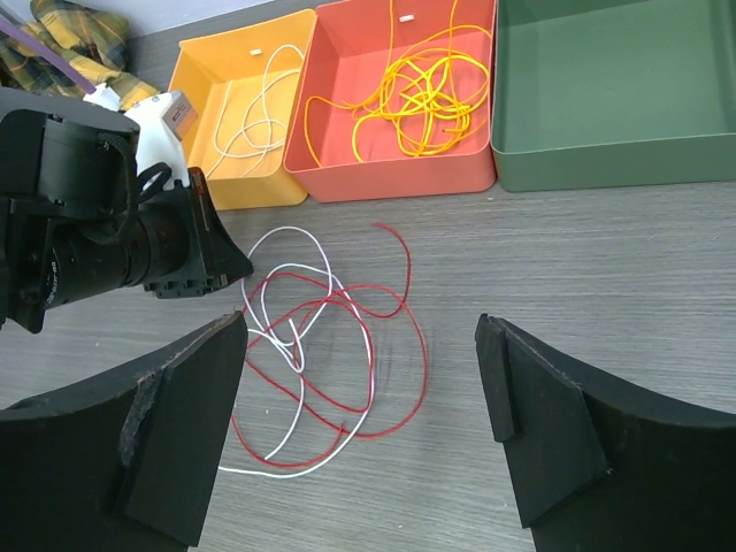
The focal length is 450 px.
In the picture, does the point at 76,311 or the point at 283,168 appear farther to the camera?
the point at 76,311

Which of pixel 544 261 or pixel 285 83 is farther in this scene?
pixel 285 83

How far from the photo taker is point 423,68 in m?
0.466

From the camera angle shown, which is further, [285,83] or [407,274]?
[285,83]

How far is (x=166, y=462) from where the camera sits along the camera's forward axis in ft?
0.306

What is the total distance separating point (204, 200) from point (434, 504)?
0.282m

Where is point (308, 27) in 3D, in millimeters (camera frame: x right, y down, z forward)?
(-66, -267, 480)

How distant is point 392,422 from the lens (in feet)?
1.144

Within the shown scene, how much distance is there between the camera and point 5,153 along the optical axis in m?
0.216

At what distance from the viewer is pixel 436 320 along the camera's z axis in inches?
14.42

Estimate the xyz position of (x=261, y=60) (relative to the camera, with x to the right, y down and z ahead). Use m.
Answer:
(-0.129, -0.256, 0.533)

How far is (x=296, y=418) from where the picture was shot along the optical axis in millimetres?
376

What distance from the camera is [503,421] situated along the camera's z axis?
0.421 feet

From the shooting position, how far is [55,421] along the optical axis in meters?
0.061

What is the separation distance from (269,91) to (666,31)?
406 millimetres

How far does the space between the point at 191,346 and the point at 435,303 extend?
11.01 inches

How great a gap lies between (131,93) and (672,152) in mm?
622
